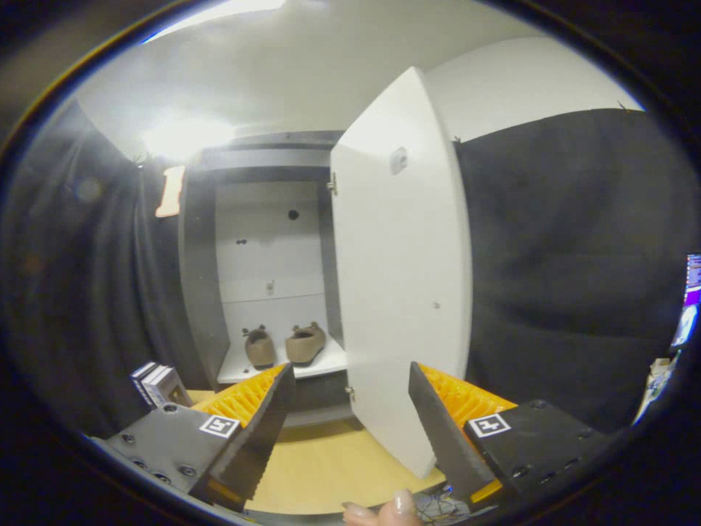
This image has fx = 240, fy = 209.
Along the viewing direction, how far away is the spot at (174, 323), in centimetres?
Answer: 74.8
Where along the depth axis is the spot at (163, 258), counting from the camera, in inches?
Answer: 29.7
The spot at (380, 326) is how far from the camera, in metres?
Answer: 0.369
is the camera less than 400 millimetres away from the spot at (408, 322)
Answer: Yes.
